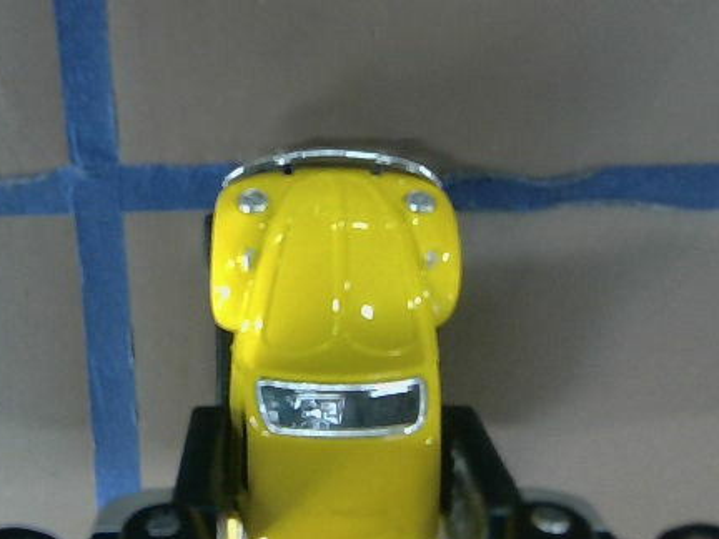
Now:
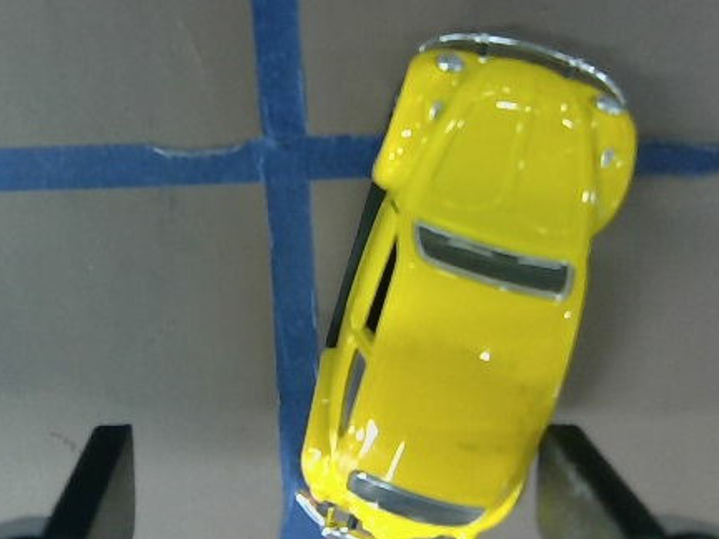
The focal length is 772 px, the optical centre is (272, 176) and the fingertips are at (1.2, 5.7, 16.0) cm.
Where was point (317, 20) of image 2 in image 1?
[129, 40]
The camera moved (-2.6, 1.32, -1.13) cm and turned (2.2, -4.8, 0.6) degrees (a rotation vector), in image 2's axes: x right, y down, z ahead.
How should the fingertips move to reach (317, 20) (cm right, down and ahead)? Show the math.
Same point in image 1: (129, 40)
Lens distortion: small
Corrected for the turn = (129, 40) rotated by (-2.2, 4.8, -0.6) degrees = (194, 73)
Parallax in x = 194 - 317 = -123 px
Pixels from centre = 194 - 272 = -78 px
Depth = (focal length × move right - pixels from centre × move ahead) / parallax = (772 × (-2.6) - (-78) × (-1.13)) / (-123) = (-2007.2 - 88.14) / (-123) = -2095.34 / (-123) = 17.0 cm
Right of the camera = (x - centre x) × depth / focal length = (317 - 272) × 17.0 / 772 = 1.0 cm
Down from the camera = (y - centre y) × depth / focal length = (20 - 176) × 17.0 / 772 = -3.4 cm
From the fingertips = (right, down, depth) - fingertips = (1.0, -3.4, 17.0) - (1.2, 5.7, 16.0) = (-0.2, -9.1, 1.0) cm
Between the fingers? no
